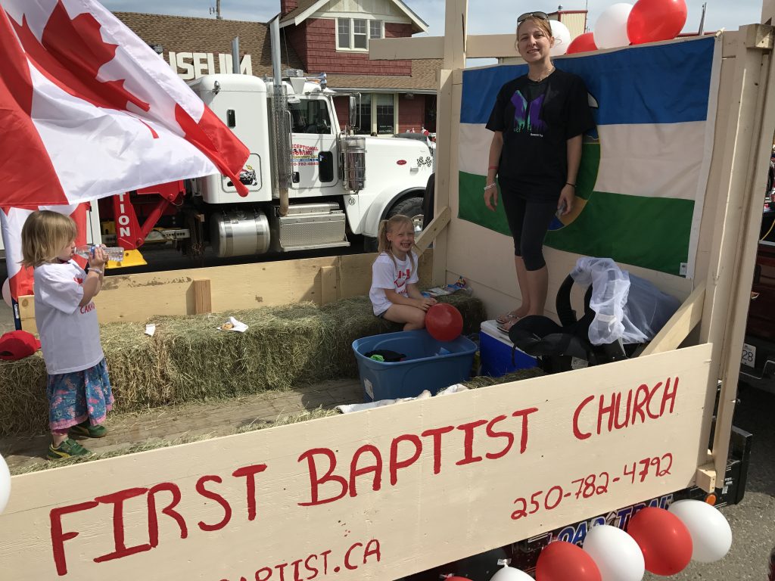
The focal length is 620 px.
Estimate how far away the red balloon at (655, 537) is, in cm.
249.0
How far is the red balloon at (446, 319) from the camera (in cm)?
418.8
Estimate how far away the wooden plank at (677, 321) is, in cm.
268.4
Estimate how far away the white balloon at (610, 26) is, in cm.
343.6
